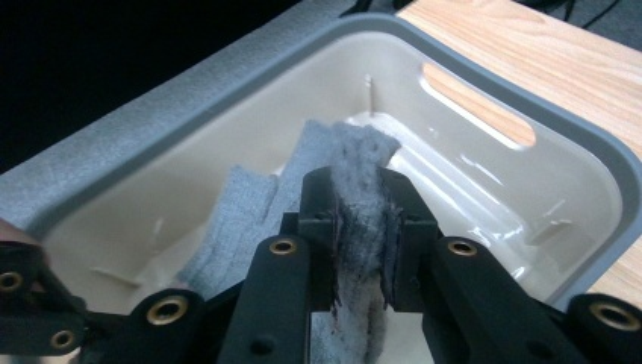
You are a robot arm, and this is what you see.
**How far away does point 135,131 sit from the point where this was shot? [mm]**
1227

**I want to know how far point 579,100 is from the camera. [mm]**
259

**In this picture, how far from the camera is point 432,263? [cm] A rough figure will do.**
7

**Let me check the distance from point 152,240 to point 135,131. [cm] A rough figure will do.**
117

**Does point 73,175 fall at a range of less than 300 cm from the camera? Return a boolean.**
True

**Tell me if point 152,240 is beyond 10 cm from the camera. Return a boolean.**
True

